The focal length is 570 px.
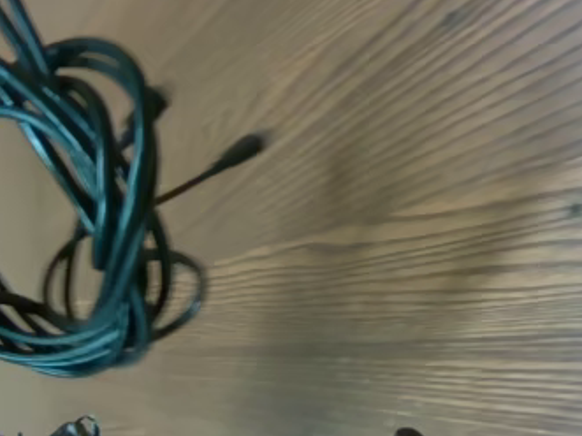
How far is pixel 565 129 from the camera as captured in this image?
258mm

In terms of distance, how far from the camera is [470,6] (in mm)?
296

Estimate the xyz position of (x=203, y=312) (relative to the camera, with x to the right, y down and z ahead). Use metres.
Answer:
(-0.080, 0.085, 0.508)

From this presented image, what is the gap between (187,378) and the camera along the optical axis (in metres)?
0.533

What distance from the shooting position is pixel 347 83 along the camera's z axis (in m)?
0.364

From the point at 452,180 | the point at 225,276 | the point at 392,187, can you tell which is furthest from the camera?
the point at 225,276

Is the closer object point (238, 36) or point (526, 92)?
point (526, 92)

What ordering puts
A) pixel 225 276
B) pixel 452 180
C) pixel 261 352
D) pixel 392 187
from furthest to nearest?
pixel 225 276, pixel 261 352, pixel 392 187, pixel 452 180

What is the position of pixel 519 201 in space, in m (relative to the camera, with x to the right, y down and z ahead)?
(0.106, -0.007, 0.274)

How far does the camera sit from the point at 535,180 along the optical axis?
268 millimetres

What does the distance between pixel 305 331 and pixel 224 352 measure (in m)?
0.113

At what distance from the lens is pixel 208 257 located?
50.1 cm

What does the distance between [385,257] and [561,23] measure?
0.147m

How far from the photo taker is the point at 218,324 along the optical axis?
0.488m

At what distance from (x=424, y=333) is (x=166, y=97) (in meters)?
0.367

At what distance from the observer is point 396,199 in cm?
33.3

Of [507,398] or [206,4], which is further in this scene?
[206,4]

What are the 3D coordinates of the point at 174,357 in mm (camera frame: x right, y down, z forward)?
(-116, 139, 553)

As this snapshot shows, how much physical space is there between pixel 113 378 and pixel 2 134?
0.502 meters

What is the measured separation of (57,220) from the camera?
858 mm

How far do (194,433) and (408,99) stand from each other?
36.9cm

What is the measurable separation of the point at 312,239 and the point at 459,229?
116mm
